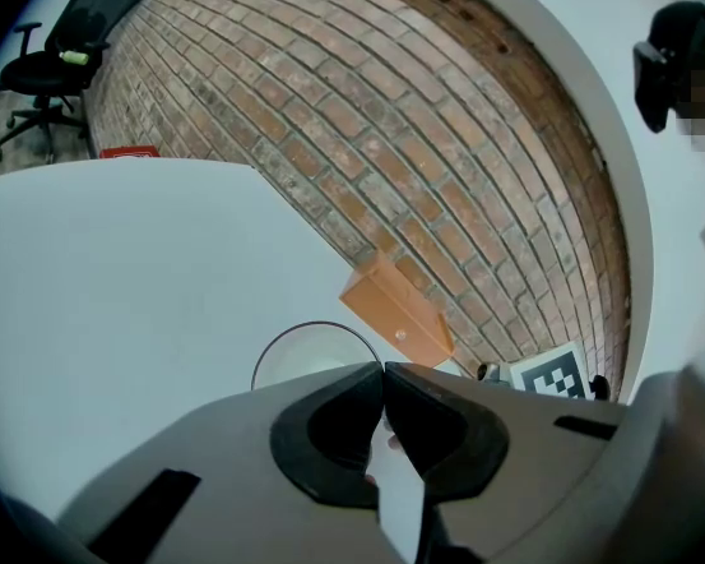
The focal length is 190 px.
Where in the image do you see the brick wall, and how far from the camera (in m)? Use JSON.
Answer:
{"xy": [386, 124], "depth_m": 0.306}

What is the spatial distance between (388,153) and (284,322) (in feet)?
1.154

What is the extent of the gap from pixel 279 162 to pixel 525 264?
626mm

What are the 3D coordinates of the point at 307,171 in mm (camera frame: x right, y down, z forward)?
(-100, -233, 374)

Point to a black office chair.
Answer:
(58,37)

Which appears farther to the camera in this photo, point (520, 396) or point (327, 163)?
point (327, 163)

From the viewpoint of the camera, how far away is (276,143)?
0.359 meters

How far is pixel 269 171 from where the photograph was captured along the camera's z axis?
1.269ft

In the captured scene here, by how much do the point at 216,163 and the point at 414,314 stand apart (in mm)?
460

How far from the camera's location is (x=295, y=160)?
0.368 m

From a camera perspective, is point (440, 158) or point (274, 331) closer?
point (274, 331)

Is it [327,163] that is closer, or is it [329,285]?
[329,285]

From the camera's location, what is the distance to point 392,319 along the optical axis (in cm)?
31.9

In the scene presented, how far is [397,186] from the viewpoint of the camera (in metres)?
0.354

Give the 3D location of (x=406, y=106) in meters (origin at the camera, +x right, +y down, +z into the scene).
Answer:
(0.096, -0.345, 0.283)

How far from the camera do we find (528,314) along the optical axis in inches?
15.95

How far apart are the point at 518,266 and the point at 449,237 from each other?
0.652 feet

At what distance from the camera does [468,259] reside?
0.384 m

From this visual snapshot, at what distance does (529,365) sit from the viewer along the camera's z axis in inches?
3.77
